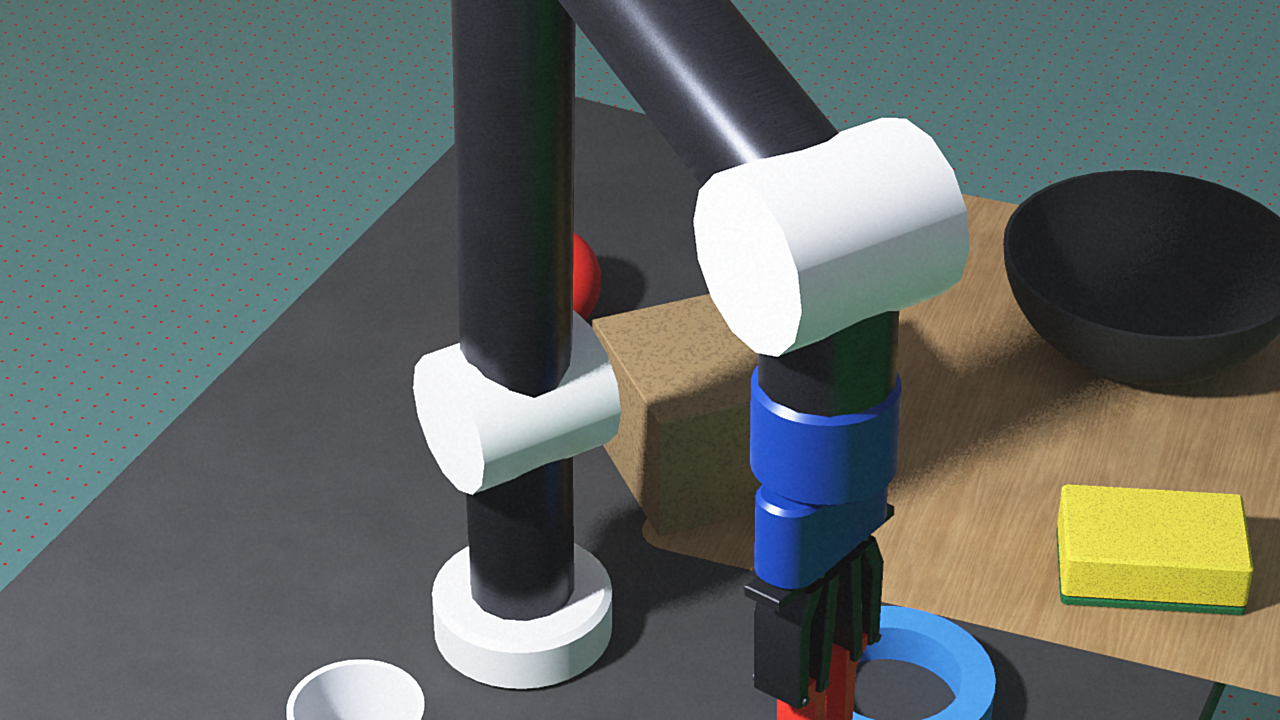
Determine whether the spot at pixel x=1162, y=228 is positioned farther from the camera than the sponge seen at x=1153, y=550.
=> Yes.
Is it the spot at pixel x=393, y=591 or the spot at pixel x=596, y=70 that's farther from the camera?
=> The spot at pixel x=596, y=70, it's more distant.
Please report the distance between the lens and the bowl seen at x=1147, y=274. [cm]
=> Estimated at 178 centimeters.
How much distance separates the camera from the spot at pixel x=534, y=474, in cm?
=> Depth: 141 centimeters.
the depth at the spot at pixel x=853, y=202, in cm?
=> The camera is 105 centimeters from the spot at pixel x=853, y=202.
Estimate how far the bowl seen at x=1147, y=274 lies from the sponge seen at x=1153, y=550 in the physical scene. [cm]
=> Looks like 32 centimeters.
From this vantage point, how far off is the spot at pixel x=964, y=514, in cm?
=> It's 160 centimeters away.
